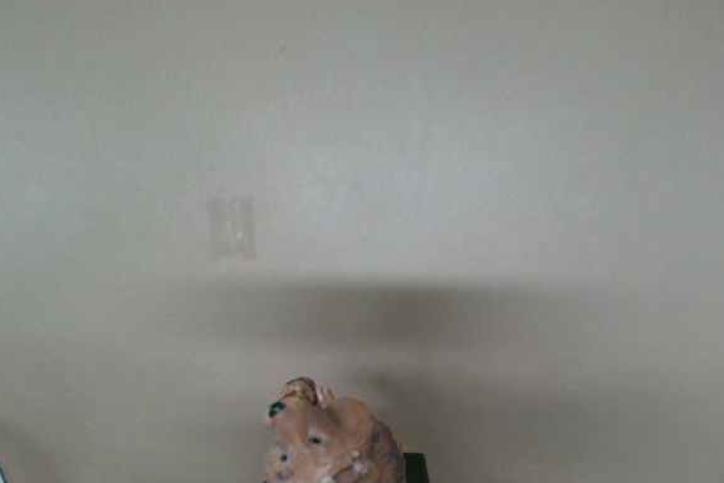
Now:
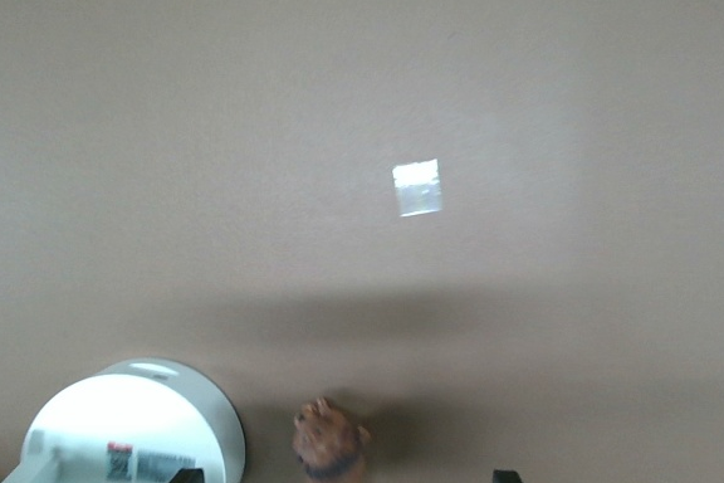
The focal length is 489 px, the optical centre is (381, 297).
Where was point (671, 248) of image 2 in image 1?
[535, 336]
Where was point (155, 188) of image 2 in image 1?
out of view
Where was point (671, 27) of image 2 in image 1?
[552, 66]
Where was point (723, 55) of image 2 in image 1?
[613, 108]
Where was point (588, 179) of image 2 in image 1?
[438, 241]
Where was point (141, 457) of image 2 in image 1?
out of view
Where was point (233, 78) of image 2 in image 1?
[17, 77]
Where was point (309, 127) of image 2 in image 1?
[106, 146]
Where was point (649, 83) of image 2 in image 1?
[520, 132]
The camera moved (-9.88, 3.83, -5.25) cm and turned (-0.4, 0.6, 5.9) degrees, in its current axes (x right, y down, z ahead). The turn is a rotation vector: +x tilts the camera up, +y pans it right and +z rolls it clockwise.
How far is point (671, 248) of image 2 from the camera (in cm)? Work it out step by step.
Match in image 1: (535, 336)
Lens distortion: small
Corrected for the turn = (535, 336) rotated by (0.4, -0.6, -5.9) degrees = (532, 317)
Parallax in x = 532 - 671 = -139 px
Pixels from centre = 532 - 381 = 151 px
Depth = (focal length · move right - pixels from centre · move ahead) / parallax = (489 · (-9.88) - 151 · (-5.25)) / (-139) = (-4831.32 - (-792.75)) / (-139) = -4038.57 / (-139) = 29.1 cm
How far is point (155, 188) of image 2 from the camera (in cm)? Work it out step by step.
Match in image 1: out of view, so can't triangulate
Depth by eye ≈ 28.7 cm
